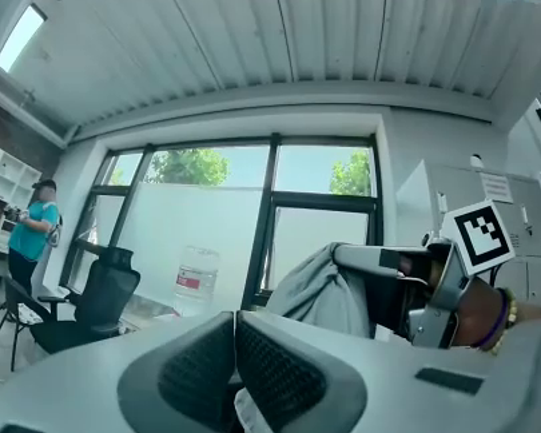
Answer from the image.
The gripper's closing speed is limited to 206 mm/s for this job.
Prompt: Work out which of the spot at (374, 59) and the spot at (126, 107) is closer to the camera.
Response: the spot at (374, 59)

Prompt: What's the z-distance of the spot at (119, 147) from the camera? (in m)
Response: ~2.69 m

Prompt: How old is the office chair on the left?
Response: I can't tell the chair's age from a photo.

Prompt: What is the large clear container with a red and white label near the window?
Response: It is a large plastic water bottle.

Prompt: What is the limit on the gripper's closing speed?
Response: 206 mm/s

Prompt: Is the spot at (76, 155) at less than 1 m from the camera? (yes/no)
Response: no

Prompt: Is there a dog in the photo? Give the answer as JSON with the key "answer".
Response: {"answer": "no"}

Prompt: Tell me: the garment at (322, 283) or the spot at (382, 99), which is nearer the camera?
Response: the garment at (322, 283)

